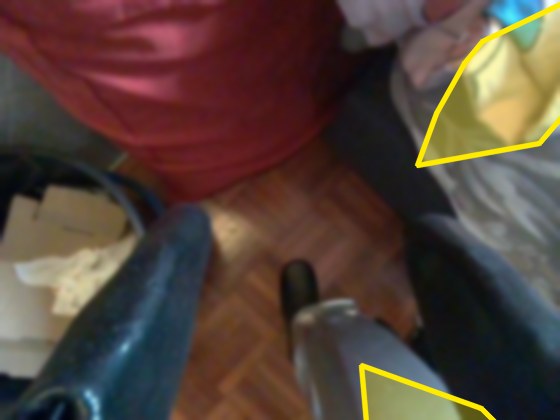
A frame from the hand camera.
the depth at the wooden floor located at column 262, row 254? 66.7 cm.
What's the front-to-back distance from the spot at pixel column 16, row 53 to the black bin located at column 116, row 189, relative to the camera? 14.5 cm.
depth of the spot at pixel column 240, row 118 45.5 cm.
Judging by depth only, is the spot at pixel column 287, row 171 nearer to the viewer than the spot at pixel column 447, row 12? No.
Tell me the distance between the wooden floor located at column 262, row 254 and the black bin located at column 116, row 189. 32.7 cm.
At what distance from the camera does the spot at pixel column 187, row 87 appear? 33.6 cm.
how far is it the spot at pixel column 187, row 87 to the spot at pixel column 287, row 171 36.5 cm.
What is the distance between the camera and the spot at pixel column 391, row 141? 48.4 cm.
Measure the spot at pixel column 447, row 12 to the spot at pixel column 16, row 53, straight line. 33.3 cm.
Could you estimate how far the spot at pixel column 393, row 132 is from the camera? 47.0 cm.
